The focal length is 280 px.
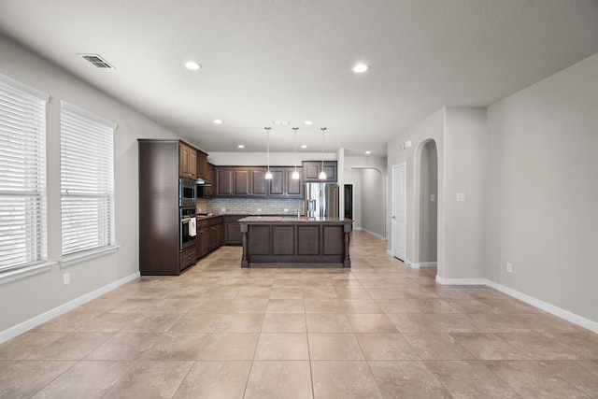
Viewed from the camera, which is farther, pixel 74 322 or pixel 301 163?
pixel 301 163

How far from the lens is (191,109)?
449 cm

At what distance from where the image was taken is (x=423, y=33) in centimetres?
240

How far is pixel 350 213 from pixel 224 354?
10226mm

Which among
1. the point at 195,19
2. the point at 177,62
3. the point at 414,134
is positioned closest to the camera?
the point at 195,19

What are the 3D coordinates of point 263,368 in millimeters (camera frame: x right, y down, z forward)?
(-276, 1296, 2145)

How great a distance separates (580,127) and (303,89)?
121 inches

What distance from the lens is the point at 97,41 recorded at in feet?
8.43

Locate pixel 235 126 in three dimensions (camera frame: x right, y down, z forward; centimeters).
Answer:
(-123, -142, 545)

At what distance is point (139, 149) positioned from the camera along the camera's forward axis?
4.73 meters

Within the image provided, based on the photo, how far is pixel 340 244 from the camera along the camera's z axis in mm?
5520

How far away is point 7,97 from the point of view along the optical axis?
261cm

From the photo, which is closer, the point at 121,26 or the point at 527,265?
the point at 121,26

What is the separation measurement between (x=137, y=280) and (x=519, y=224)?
5.66m

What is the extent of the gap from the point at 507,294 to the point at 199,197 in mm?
6754

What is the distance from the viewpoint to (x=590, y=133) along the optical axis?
287cm

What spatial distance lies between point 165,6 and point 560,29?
10.5 feet

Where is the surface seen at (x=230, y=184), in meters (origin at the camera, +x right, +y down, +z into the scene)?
(-2.00, -0.43, 8.14)

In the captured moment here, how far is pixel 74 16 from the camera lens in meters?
2.23

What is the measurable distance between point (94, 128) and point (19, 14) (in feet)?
5.57

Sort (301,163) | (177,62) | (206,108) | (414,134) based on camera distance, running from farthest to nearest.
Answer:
(301,163) → (414,134) → (206,108) → (177,62)

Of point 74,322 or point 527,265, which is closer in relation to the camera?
point 74,322

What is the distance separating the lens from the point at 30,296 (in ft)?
9.14
